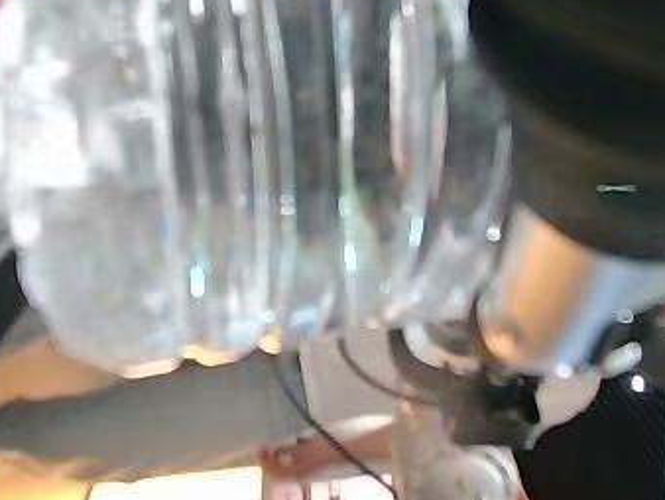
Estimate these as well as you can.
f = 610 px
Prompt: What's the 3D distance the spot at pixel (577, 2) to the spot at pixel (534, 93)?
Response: 0.012 meters

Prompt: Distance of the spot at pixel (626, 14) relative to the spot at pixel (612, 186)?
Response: 0.022 meters

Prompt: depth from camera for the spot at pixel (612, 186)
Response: 0.073 meters

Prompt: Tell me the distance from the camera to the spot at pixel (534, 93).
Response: 0.069 meters

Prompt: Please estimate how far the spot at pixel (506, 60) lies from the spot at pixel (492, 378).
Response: 0.211 meters

